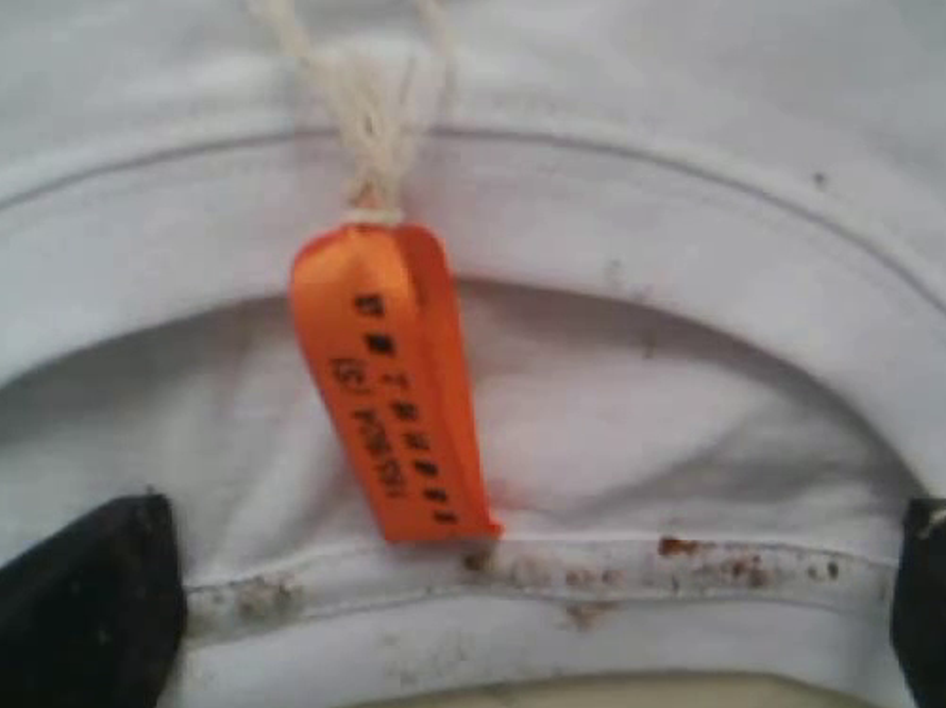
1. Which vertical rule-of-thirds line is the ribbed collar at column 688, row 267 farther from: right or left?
left
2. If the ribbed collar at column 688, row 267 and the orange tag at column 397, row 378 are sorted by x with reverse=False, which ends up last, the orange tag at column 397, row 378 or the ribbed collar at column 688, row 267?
the ribbed collar
